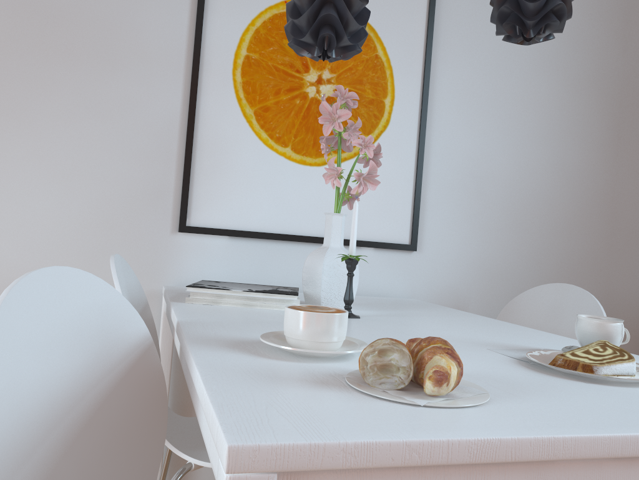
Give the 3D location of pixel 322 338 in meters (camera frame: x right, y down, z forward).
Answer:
(0.03, 0.15, 0.77)

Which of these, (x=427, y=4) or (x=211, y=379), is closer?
(x=211, y=379)

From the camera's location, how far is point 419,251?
75.4 inches

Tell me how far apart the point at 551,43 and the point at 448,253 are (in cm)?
89

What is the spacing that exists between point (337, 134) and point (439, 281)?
2.43ft

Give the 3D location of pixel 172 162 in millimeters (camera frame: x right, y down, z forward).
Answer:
(-396, -217, 1678)

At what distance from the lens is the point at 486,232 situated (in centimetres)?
199

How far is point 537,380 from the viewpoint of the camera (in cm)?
75

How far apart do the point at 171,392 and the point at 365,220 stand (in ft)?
2.69

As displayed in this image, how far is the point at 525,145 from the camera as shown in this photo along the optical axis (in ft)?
6.67

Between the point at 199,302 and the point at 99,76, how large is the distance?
794mm

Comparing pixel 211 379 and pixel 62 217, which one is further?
pixel 62 217

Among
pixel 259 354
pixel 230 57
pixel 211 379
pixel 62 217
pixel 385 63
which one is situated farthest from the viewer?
pixel 385 63

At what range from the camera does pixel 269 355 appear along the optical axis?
0.77 meters

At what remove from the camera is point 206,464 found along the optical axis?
3.85ft

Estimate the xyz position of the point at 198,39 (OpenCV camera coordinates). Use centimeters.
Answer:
(-32, -59, 168)

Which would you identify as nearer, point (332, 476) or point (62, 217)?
point (332, 476)

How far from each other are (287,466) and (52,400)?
405 millimetres

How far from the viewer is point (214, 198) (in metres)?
1.70

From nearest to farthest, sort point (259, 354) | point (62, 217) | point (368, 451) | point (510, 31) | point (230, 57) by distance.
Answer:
point (368, 451)
point (259, 354)
point (510, 31)
point (62, 217)
point (230, 57)

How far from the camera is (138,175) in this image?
5.41 ft

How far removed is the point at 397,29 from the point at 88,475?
1.64m

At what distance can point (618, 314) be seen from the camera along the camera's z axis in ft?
7.08
